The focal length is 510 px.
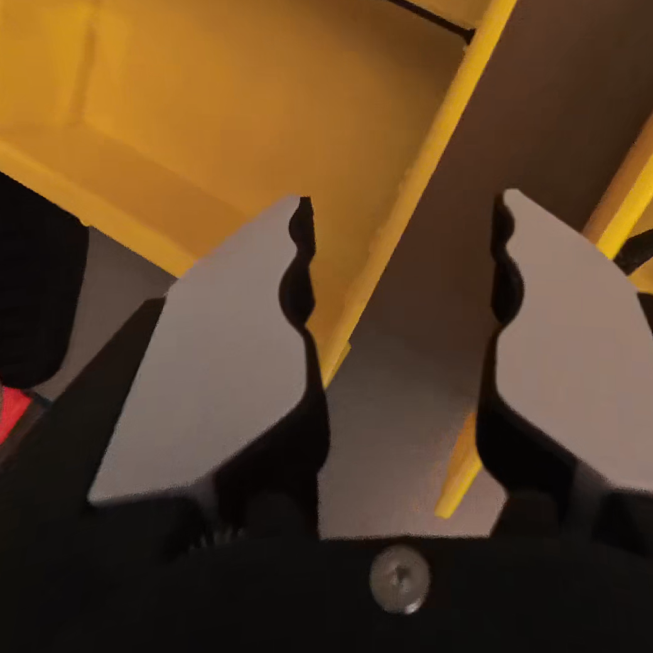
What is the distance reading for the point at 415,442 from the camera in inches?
11.70

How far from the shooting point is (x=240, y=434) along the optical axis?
0.07 meters

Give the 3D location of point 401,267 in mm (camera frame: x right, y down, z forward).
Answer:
(39, -32, 249)

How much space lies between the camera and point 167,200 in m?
0.26

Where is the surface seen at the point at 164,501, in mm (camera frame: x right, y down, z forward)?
(-18, 20, 71)

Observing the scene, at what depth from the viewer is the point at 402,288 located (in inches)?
10.00

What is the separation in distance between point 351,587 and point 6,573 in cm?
3.8

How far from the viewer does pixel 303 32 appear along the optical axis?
21.2 cm

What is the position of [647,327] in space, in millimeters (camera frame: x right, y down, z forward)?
(54, 0, 79)

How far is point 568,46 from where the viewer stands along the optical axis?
0.556ft

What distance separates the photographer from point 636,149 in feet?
0.47

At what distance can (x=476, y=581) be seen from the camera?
54 millimetres

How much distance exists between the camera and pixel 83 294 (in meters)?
0.36
